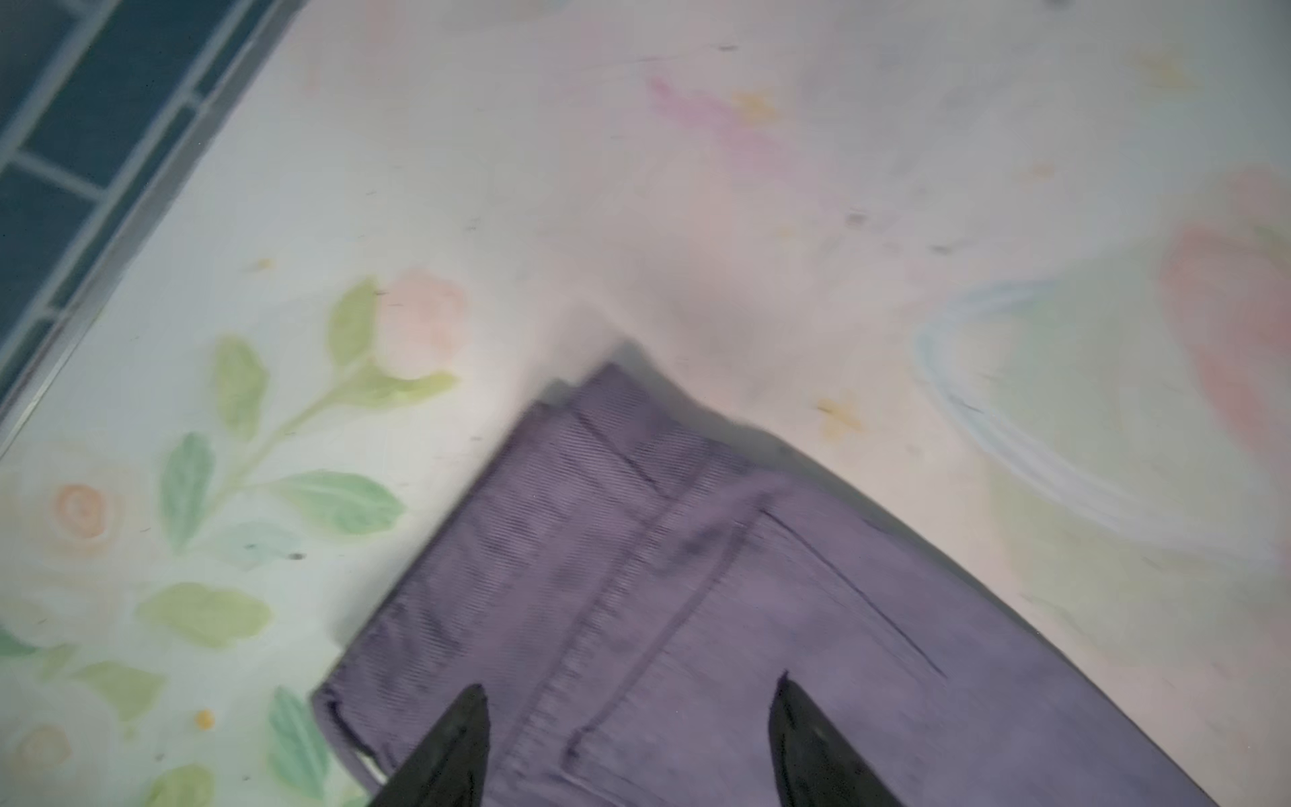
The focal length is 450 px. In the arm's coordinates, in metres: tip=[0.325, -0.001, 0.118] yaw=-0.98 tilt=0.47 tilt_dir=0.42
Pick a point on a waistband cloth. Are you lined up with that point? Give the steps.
Waistband cloth: pixel (664, 559)
Where the gripper would land: (607, 548)
Error right in the image: about 0.026 m
Error up in the image: about -0.005 m
Image right, in the arm's axes = (cos(yaw), sin(yaw)) = (cos(-0.98), sin(-0.98)) = (0.557, -0.830)
Image up, in the arm's axes = (-sin(yaw), cos(yaw)) = (0.830, 0.557)
Move = error right * image right + error up * image up = 0.026 * (0.557, -0.830) + (-0.005) * (0.830, 0.557) = (0.010, -0.024) m
New position = tip + move = (0.325, -0.001) + (0.010, -0.024) = (0.335, -0.025) m
Length of the move = sqrt(0.010^2 + (-0.024)^2) = 0.026 m
Lined up (within 0.02 m)? 0.026 >= 0.02, so no
